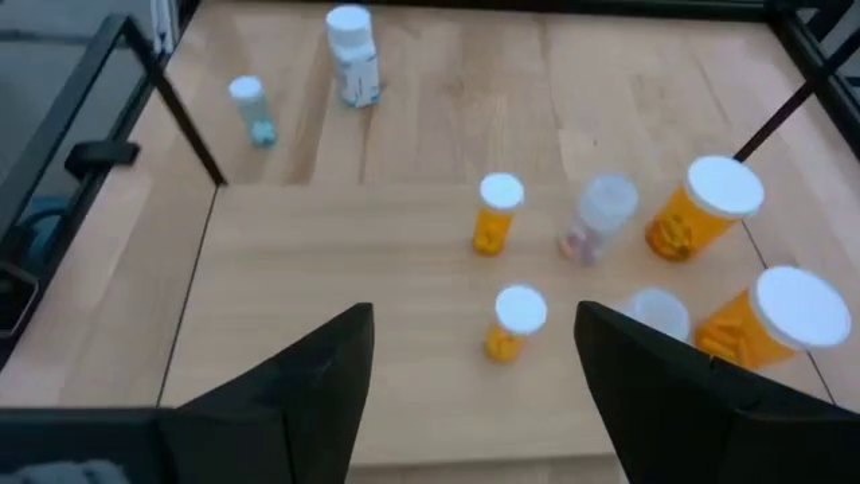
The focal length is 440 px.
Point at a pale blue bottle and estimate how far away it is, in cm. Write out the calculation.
Location: (246, 86)
Edges: (240, 77), (270, 145)
Span in pixels = sqrt((270 - 240)^2 + (145 - 77)^2) = 74 px
True span: about 6.6 cm
Depth = focal length * true span / span in pixels = 440 * 6.6 / 74 = 39.2 cm
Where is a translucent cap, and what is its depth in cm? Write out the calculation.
Location: (347, 19)
Edges: (328, 26), (371, 26)
Span in pixels = 371 - 328 = 43 px
True span: about 3.8 cm
Depth = focal length * true span / span in pixels = 440 * 3.8 / 43 = 38.9 cm
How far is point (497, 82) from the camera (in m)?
0.476
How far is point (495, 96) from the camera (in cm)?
46.4
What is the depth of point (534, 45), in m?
0.515
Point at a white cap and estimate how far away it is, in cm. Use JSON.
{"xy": [798, 304], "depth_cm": 22.3}
